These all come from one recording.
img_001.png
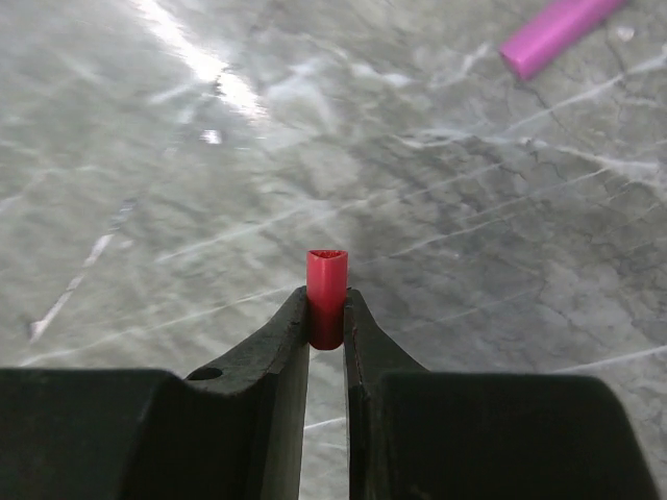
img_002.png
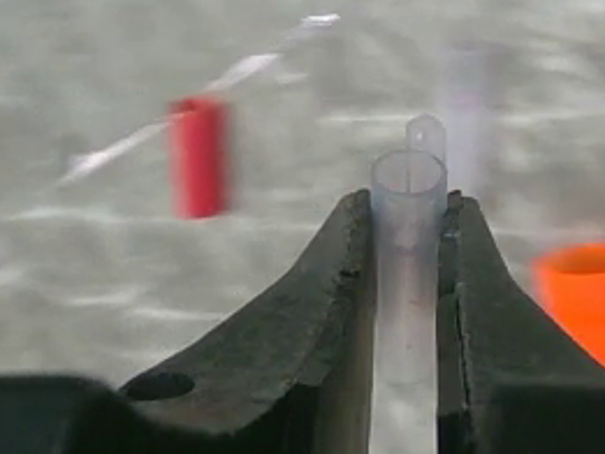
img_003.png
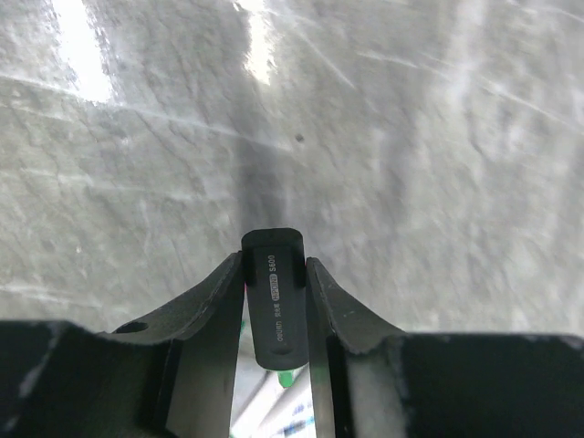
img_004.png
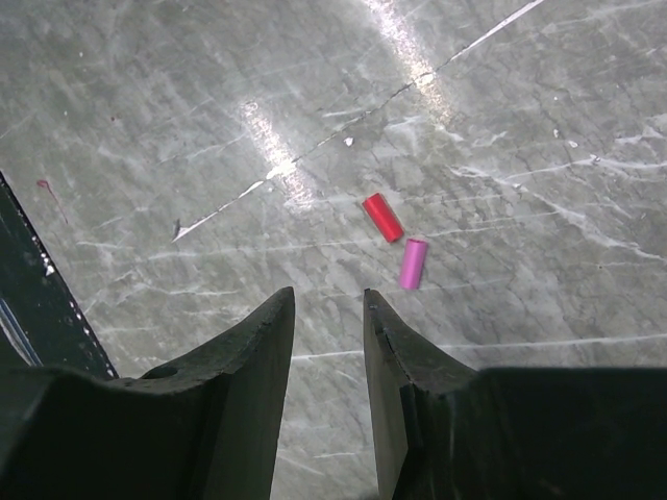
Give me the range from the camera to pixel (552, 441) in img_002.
0.033 meters.
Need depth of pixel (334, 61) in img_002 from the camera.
0.219 meters.
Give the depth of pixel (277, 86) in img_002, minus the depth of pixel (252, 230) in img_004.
-0.054 meters.
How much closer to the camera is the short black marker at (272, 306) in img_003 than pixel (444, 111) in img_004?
0.091 meters.
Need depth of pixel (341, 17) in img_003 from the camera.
0.150 meters.
